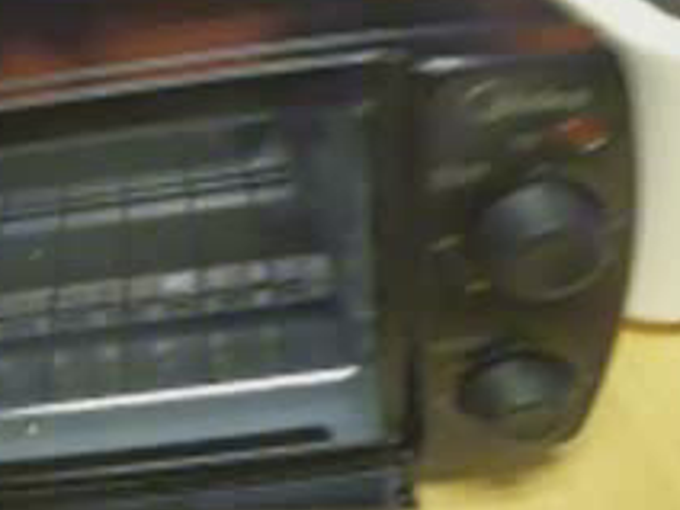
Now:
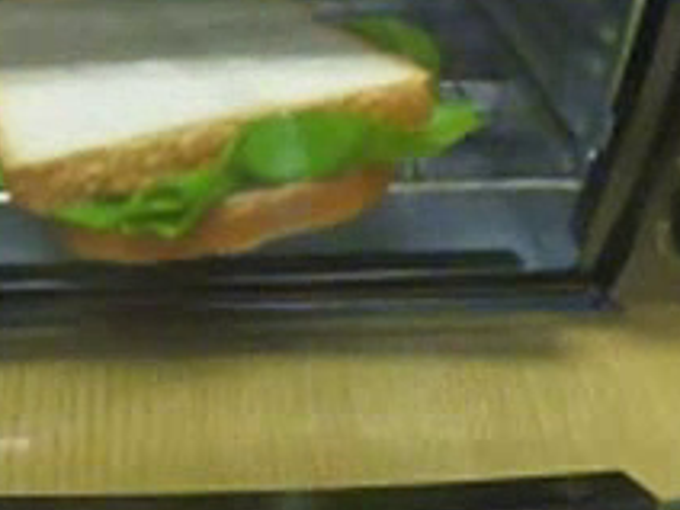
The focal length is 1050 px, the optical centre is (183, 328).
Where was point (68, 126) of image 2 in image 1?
moved
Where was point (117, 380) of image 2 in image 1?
out of view
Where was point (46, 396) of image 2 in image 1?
out of view
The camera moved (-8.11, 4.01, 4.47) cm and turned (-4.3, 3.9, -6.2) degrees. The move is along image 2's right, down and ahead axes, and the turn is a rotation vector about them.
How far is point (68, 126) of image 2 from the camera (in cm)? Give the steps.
Same point in image 1: it moved, so can't triangulate
Depth: about 25.0 cm
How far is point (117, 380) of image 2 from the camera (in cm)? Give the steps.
Same point in image 1: out of view, so can't triangulate
Depth: about 32.2 cm
